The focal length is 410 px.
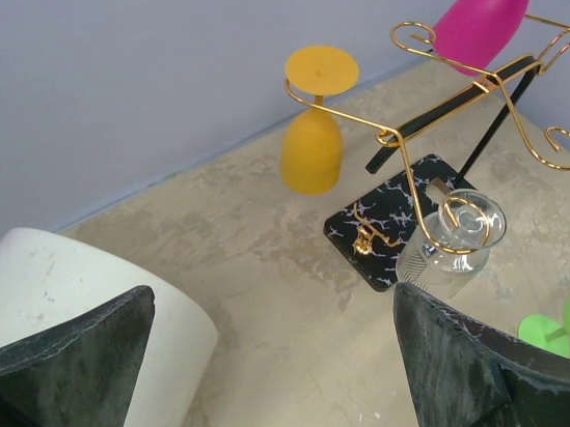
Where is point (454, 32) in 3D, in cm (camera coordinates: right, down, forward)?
(19.6, -20.9, 46.5)

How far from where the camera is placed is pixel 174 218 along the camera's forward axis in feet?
2.091

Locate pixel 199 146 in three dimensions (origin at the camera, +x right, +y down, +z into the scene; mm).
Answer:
(-145, -114, 695)

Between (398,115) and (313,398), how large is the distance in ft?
1.796

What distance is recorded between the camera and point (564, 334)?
0.531 meters

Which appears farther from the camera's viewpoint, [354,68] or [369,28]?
[369,28]

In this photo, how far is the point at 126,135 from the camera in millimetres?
587

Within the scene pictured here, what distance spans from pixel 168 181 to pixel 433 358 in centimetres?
62.1

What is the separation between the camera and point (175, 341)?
341 mm

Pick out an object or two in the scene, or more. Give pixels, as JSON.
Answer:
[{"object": "orange glass", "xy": [313, 144]}, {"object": "clear glass", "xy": [455, 237]}]

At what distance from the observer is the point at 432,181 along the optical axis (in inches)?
26.88

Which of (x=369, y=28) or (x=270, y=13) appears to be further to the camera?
(x=369, y=28)

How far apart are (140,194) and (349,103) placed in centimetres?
43.1

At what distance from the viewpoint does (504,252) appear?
637mm

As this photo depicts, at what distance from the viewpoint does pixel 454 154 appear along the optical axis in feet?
2.444

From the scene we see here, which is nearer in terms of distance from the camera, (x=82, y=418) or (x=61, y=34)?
(x=82, y=418)

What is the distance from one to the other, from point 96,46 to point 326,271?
41.8 centimetres

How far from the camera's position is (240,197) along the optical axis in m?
0.666
